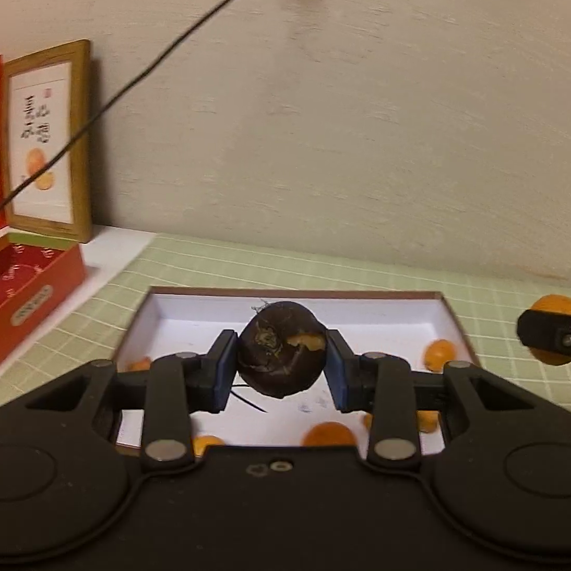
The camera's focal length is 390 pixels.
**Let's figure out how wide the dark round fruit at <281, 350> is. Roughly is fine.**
33 millimeters

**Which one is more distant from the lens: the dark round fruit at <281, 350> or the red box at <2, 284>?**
The red box sits farther back.

